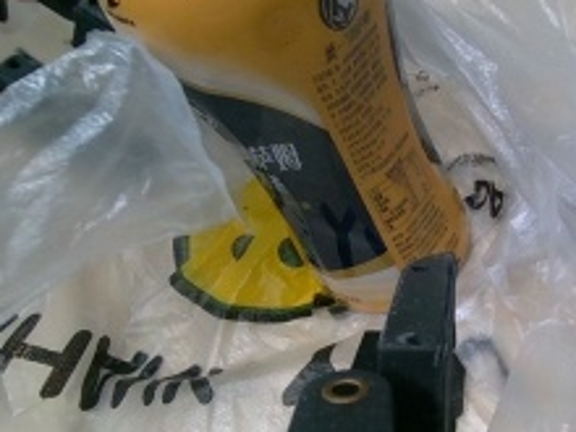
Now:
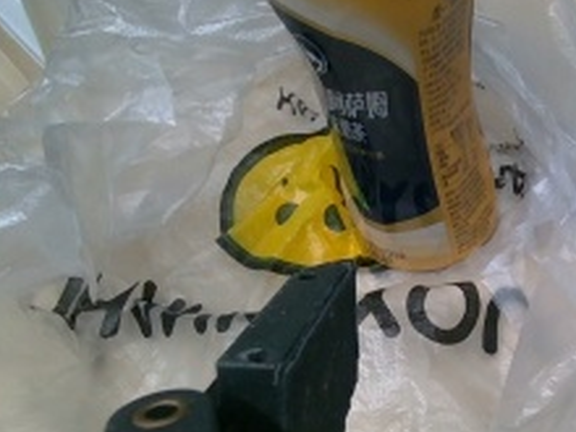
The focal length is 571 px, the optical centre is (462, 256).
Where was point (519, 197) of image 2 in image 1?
[496, 223]
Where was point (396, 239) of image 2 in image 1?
[349, 284]
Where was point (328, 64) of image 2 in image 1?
[216, 119]
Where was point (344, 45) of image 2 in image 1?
[224, 101]
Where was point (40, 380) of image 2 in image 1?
out of view
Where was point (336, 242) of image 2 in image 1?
[294, 278]
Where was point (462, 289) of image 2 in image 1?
hidden
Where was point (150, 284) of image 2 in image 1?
[105, 338]
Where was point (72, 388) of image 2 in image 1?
out of view
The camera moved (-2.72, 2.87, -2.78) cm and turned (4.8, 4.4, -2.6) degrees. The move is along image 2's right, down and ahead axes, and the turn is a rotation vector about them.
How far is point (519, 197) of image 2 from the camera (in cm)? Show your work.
Same point in image 1: (496, 223)
Lens distortion: small
Corrected for the turn = (496, 223) rotated by (-4.8, -4.4, 2.6) degrees = (452, 271)
Parallax in y = 271 - 197 = 74 px
Pixels from centre = 271 - 256 = 15 px
Depth = (focal length · move down - pixels from centre · move ahead) / parallax = (571 · 2.87 - 15 · (-2.78)) / 74 = (1638.77 - (-41.7)) / 74 = 1680.47 / 74 = 22.7 cm
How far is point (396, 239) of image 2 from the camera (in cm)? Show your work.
Same point in image 1: (349, 284)
Lens distortion: small
Corrected for the turn = (349, 284) rotated by (-4.8, -4.4, 2.6) degrees = (299, 327)
Parallax in x = 299 - 396 = -97 px
Pixels from centre = 299 - 462 = -163 px
Depth = (focal length · move right - pixels from centre · move ahead) / parallax = (571 · (-2.72) - (-163) · (-2.78)) / (-97) = (-1553.12 - 453.14) / (-97) = -2006.26 / (-97) = 20.7 cm
